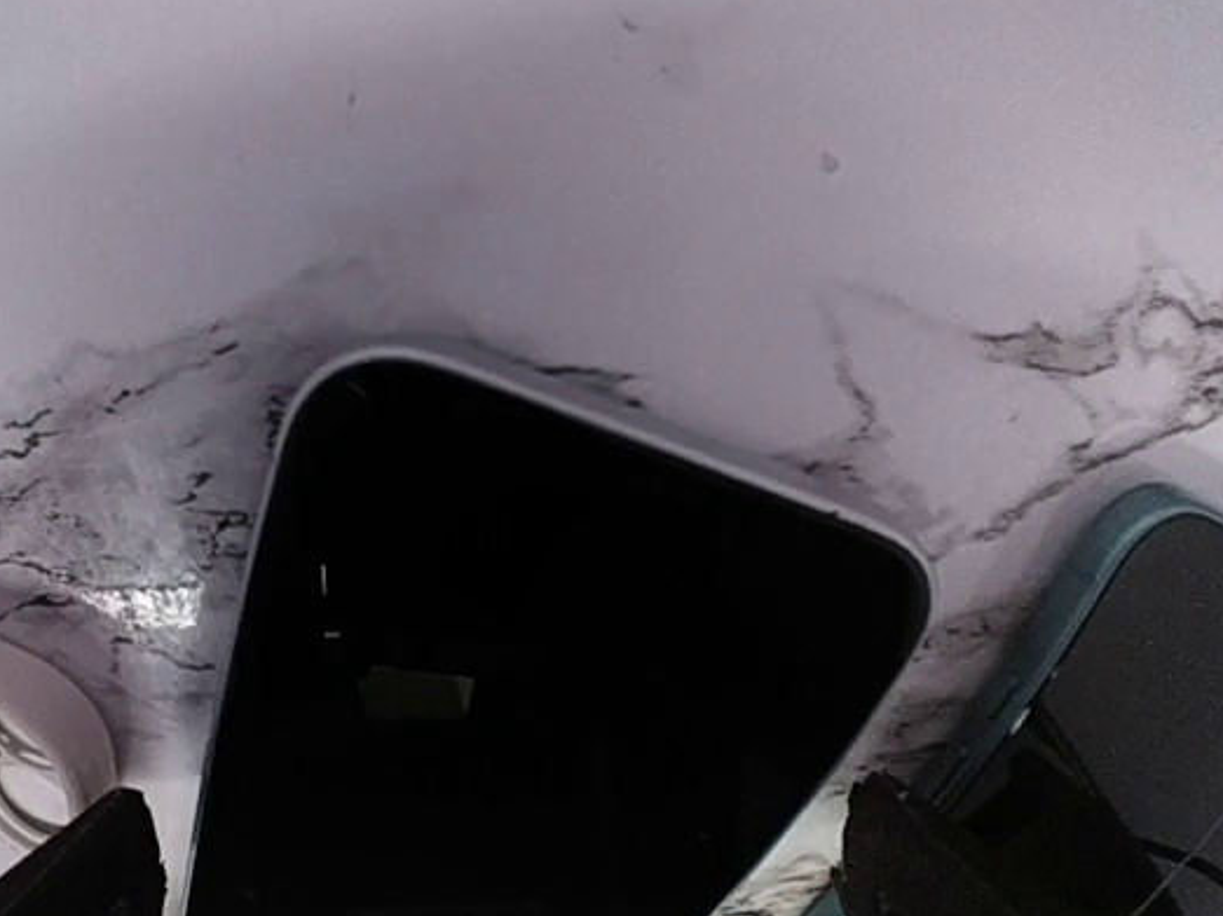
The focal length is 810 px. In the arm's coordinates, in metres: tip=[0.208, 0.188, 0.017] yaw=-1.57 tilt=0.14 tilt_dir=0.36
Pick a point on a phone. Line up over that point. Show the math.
Phone: pixel (558, 654)
Spot straight below the gripper: (505, 826)
Error right in the image ≈ 0.006 m
Error up in the image ≈ 0.027 m
Image right, in the arm's axes = (cos(yaw), sin(yaw)) = (cos(-1.57), sin(-1.57)) = (0.001, -1.000)
Image up, in the arm's axes = (-sin(yaw), cos(yaw)) = (1.000, 0.001)
Move = error right * image right + error up * image up = 0.006 * (0.001, -1.000) + 0.027 * (1.000, 0.001) = (0.027, -0.006) m
Goal = tip + move = (0.208, 0.188) + (0.027, -0.006) = (0.235, 0.182) m
Distance to move = sqrt(0.027^2 + (-0.006)^2) = 0.028 m
Lined up already (within 0.02 m)? 0.028 >= 0.02, so no
